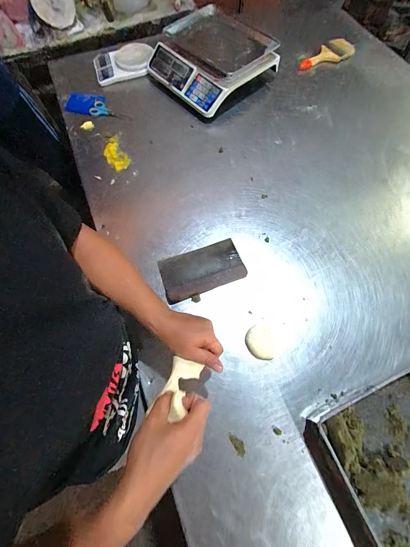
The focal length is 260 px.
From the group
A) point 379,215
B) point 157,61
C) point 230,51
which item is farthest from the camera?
point 157,61

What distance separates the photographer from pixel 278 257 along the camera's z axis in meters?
0.660

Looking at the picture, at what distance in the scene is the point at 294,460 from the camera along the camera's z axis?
1.682ft

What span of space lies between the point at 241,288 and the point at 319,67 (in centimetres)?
87.5

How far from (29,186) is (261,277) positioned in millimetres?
677

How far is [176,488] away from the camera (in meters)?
0.496

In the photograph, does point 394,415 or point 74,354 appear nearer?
point 394,415

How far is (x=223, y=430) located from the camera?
1.741 feet

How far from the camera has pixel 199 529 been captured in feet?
1.584

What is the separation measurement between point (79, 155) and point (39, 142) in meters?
0.120

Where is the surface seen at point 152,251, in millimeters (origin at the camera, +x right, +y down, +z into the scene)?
(-135, -59, 667)

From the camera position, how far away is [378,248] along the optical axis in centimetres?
66.4

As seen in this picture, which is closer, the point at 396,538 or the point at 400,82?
the point at 396,538

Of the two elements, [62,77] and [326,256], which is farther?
[62,77]

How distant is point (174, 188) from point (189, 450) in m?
0.611

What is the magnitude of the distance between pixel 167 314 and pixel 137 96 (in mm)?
828

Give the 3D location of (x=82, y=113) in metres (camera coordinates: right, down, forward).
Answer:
(-0.418, -0.550, 0.853)

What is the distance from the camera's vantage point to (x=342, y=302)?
0.614m

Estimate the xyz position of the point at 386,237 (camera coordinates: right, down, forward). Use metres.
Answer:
(0.467, -0.094, 0.676)

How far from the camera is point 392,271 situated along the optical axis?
0.651m

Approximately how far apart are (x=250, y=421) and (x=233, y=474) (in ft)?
0.294

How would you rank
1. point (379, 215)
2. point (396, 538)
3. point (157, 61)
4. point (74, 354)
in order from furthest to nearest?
point (157, 61) > point (379, 215) > point (74, 354) > point (396, 538)

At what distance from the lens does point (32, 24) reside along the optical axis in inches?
46.58
